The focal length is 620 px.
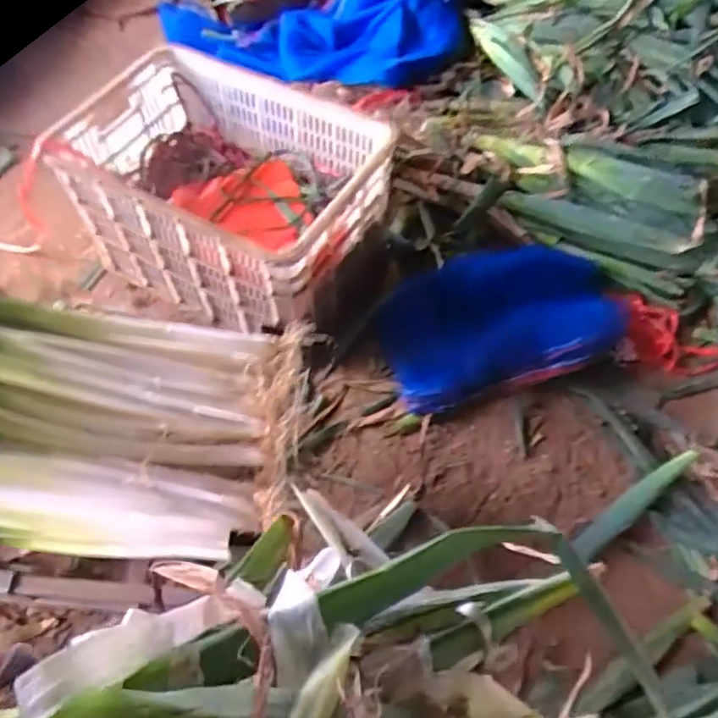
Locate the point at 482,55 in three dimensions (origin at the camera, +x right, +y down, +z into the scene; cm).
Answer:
(28.2, -69.4, 141.6)

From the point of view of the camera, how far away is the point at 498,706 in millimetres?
534

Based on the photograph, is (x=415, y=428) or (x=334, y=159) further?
(x=334, y=159)

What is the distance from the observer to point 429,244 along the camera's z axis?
1290 millimetres

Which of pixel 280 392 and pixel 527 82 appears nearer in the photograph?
pixel 280 392

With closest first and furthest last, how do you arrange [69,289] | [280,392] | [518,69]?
[280,392], [69,289], [518,69]

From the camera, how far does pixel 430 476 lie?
3.358ft

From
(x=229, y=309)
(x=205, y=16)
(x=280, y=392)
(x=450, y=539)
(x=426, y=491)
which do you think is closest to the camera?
(x=450, y=539)

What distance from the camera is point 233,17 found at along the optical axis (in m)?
1.589

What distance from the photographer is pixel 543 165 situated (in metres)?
1.181

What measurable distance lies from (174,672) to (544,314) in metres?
0.950

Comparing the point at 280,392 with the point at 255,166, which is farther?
the point at 255,166

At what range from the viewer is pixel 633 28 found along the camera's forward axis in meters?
1.274

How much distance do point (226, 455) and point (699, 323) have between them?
928mm

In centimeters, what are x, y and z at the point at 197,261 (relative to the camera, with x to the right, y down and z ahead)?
(-26.8, -16.2, 102.8)

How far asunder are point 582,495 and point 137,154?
1.029 metres

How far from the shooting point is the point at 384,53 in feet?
4.660

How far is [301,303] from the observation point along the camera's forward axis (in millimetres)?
1004

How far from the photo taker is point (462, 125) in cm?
127.0

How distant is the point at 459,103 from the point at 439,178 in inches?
9.37

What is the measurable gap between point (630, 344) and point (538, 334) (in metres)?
0.166

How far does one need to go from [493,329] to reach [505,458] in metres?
0.273

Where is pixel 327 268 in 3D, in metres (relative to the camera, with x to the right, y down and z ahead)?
(-0.054, -0.154, 1.058)
